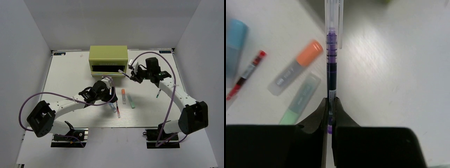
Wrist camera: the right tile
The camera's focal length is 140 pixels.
Do you think the thin dark purple pen at column 331, row 63 or the orange marker at column 295, row 72 is closer to the camera?
the thin dark purple pen
I'd like to know the width of the orange marker at column 295, row 72.
2.5 centimetres
Let me check the distance from the orange marker at column 295, row 72 to the thin dark purple pen at column 331, row 63.
13.1 centimetres
